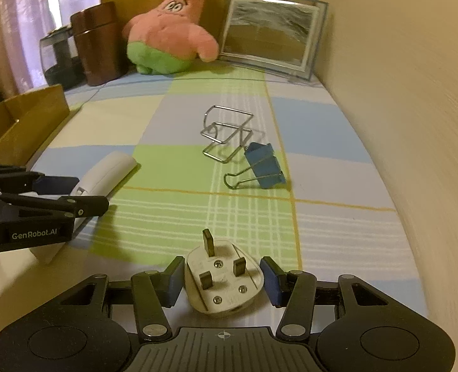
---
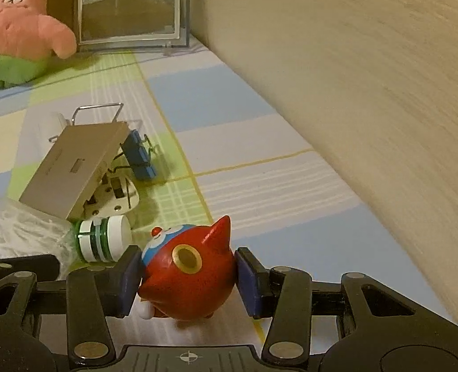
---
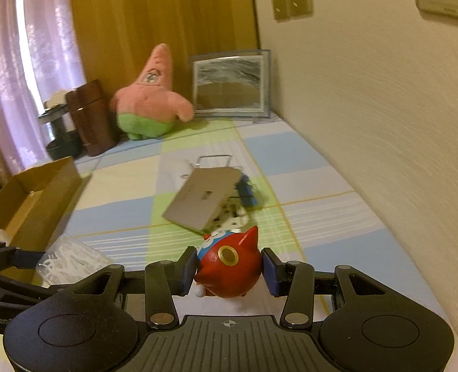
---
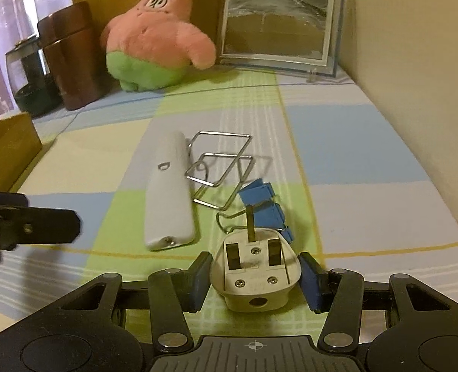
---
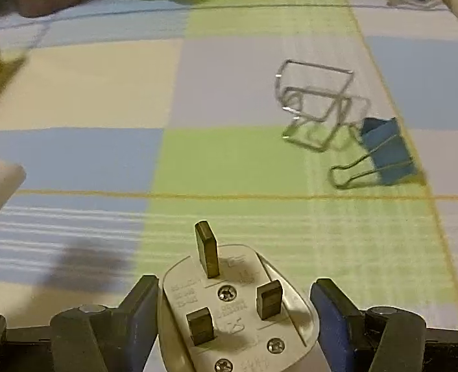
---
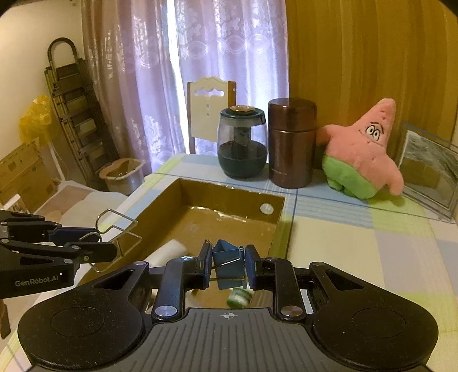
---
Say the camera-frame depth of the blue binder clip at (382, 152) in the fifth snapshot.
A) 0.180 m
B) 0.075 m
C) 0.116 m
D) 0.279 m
D
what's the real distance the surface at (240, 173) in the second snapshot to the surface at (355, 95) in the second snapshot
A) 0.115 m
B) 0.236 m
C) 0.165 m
A
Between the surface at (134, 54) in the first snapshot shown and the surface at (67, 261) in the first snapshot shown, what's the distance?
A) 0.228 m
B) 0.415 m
B
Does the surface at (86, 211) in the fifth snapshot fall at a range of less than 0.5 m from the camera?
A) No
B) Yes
B
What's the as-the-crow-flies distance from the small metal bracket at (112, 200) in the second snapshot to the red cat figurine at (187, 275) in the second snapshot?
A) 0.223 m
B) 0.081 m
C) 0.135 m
C
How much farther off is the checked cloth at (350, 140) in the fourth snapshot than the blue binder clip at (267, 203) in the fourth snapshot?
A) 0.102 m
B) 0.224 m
A
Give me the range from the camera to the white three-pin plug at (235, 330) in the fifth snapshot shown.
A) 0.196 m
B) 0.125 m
B
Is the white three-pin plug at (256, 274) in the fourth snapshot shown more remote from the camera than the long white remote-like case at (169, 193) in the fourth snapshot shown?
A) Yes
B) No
B
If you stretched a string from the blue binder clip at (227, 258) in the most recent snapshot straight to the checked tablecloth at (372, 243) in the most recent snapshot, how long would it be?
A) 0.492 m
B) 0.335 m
B
